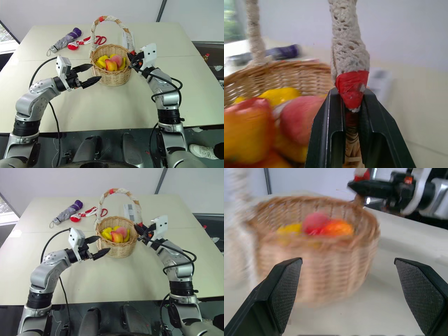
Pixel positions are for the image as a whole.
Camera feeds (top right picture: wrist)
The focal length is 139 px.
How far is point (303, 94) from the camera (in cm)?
25.1
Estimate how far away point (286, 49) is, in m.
0.527
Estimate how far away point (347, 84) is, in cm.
6.7
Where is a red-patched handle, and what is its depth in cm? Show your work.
Pixel: (350, 88)
Edge pixels: (345, 105), (353, 71)
Span in the image = sqrt((353 - 345)^2 + (105 - 71)^2) = 35 px
Physical span: about 1.7 cm
Distance from the camera = focal length * physical span / span in the image = 139 * 1.7 / 35 = 6.8 cm
